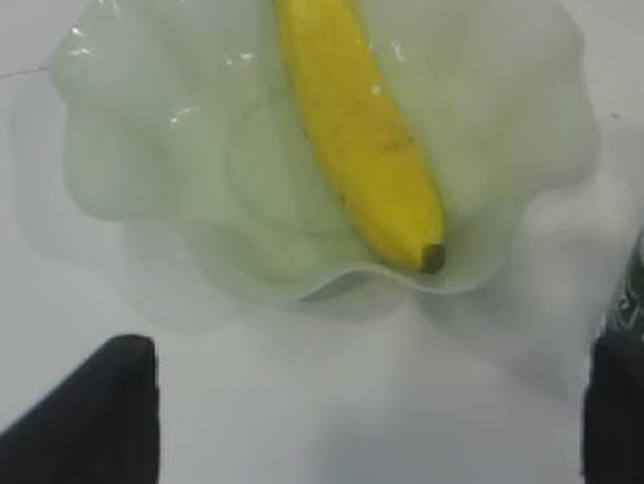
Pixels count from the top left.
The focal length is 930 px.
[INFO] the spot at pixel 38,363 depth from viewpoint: 35.6 cm
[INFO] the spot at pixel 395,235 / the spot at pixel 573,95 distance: 9.4 cm
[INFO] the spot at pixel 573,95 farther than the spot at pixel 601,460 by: 24.5 cm
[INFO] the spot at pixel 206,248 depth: 35.9 cm
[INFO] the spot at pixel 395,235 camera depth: 33.3 cm
